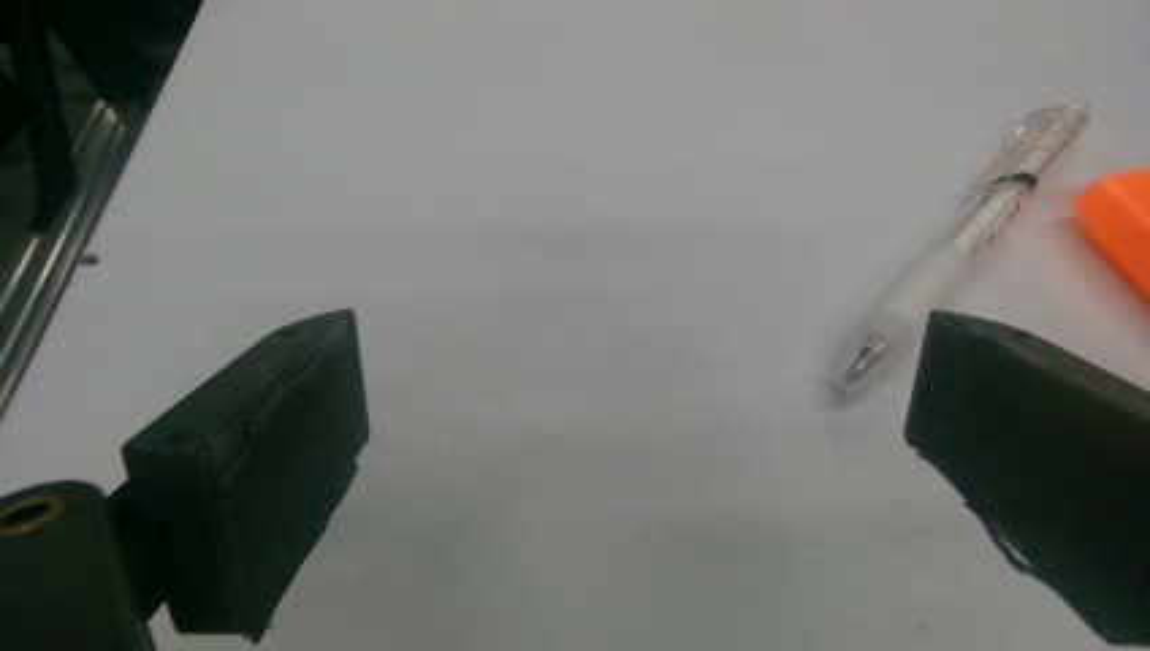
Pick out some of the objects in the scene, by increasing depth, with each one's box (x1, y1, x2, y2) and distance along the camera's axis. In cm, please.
1. orange plastic object: [1071, 168, 1150, 301], 15.7 cm
2. white pen: [835, 103, 1088, 393], 18.6 cm

